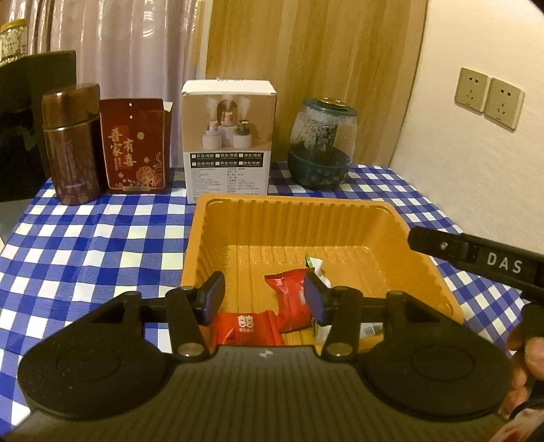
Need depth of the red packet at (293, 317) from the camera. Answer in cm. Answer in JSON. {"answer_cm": 22.8}
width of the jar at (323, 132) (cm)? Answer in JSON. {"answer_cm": 12.3}
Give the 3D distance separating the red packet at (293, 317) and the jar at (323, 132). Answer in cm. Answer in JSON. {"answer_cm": 31.0}
